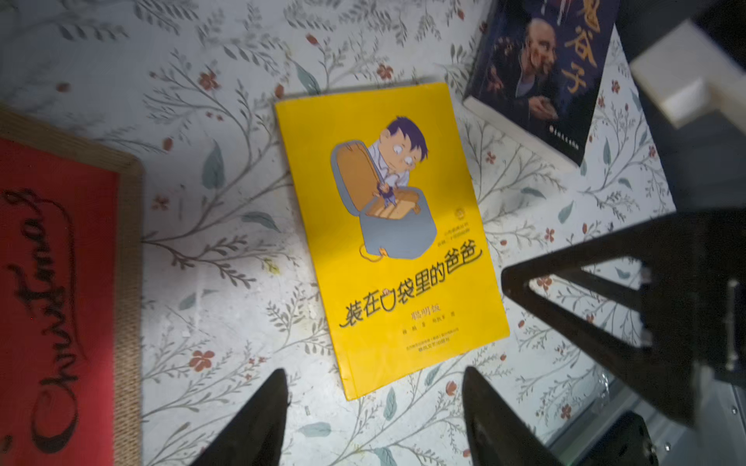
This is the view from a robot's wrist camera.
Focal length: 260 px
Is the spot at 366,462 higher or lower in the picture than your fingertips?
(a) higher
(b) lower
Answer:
b
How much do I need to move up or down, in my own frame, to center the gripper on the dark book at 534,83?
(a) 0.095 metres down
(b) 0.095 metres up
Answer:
b
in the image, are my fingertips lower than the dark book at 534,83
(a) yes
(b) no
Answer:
a
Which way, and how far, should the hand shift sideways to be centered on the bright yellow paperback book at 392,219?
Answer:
0.016 metres right
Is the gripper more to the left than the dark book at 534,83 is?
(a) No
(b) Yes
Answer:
b
